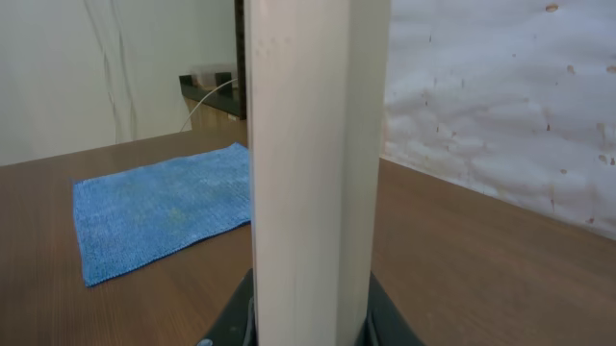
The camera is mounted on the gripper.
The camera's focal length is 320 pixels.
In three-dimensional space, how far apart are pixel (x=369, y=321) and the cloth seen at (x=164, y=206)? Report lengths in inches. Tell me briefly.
17.3 inches or so.

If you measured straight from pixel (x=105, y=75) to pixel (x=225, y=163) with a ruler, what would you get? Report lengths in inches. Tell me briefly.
Roughly 44.1 inches in a straight line.

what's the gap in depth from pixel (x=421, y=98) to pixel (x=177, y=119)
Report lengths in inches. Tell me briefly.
Around 41.8 inches, I think.

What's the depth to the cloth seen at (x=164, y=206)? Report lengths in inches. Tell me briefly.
Close to 17.7 inches.

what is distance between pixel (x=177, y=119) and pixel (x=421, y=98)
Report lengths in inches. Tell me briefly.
Roughly 53.5 inches.

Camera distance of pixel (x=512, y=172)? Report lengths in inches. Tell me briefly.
Close to 16.9 inches.

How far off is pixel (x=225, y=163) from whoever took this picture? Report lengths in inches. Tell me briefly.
That's 23.3 inches.

